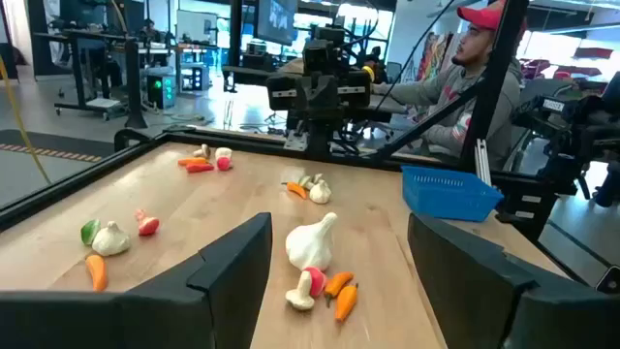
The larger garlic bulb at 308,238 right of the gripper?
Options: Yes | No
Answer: No
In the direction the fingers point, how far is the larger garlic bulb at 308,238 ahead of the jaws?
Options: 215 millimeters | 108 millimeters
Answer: 215 millimeters
